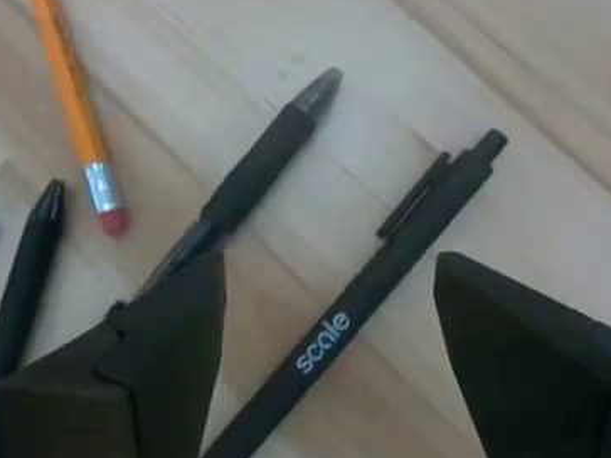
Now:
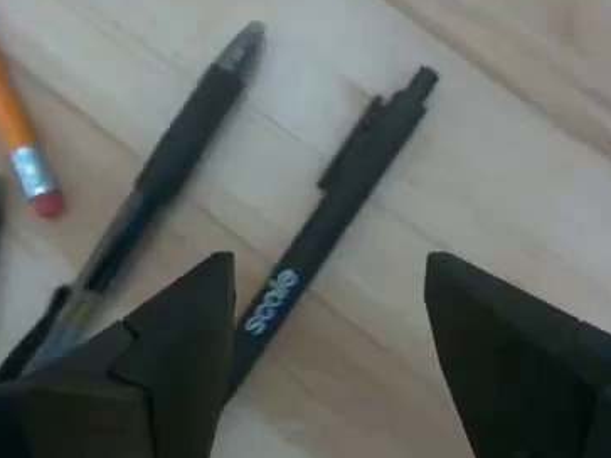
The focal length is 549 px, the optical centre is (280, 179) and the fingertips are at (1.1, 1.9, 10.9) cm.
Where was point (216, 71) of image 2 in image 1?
[291, 112]
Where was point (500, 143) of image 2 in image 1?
[561, 213]
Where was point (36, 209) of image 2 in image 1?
[102, 225]
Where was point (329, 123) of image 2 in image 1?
[394, 174]
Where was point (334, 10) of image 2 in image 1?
[409, 65]
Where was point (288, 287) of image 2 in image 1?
[341, 330]
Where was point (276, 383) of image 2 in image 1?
[317, 422]
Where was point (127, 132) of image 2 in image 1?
[199, 163]
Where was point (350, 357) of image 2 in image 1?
[393, 406]
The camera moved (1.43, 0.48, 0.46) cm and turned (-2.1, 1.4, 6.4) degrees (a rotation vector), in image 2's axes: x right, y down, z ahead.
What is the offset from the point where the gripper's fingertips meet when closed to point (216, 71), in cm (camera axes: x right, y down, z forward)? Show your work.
Match in image 1: (291, 112)
Lens distortion: small
Corrected for the turn = (291, 112) rotated by (2.1, -1.4, -6.4) degrees = (269, 91)
Shift in x = 269 - 216 = 53 px
Pixels from centre = 269 - 280 = -11 px
Depth = (focal length * move right - pixels from centre * move ahead) / shift = (549 * 1.43 - (-11) * 0.46) / 53 = (785.07 - (-5.06)) / 53 = 790.13 / 53 = 14.9 cm
Right of the camera = (x - centre x) * depth / focal length = (216 - 280) * 14.9 / 549 = -1.7 cm
Down from the camera = (y - centre y) * depth / focal length = (71 - 179) * 14.9 / 549 = -2.9 cm
From the fingertips = (right, down, depth) - fingertips = (-1.7, -2.9, 14.9) - (1.1, 1.9, 10.9) = (-2.8, -4.8, 4.0) cm
Between the fingers? no
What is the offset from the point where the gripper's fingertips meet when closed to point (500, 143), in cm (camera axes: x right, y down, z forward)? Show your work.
Match in image 1: (561, 213)
Lens distortion: small
Corrected for the turn = (561, 213) rotated by (2.1, -1.4, -6.4) degrees = (545, 162)
Shift in x = 545 - 500 = 45 px
Pixels from centre = 545 - 280 = 265 px
Depth = (focal length * move right - pixels from centre * move ahead) / shift = (549 * 1.43 - 265 * 0.46) / 45 = (785.07 - 121.9) / 45 = 663.17 / 45 = 14.7 cm
Right of the camera = (x - centre x) * depth / focal length = (500 - 280) * 14.7 / 549 = 5.9 cm
Down from the camera = (y - centre y) * depth / focal length = (143 - 179) * 14.7 / 549 = -1.0 cm
From the fingertips = (right, down, depth) - fingertips = (5.9, -1.0, 14.7) - (1.1, 1.9, 10.9) = (4.8, -2.9, 3.8) cm
Between the fingers? no
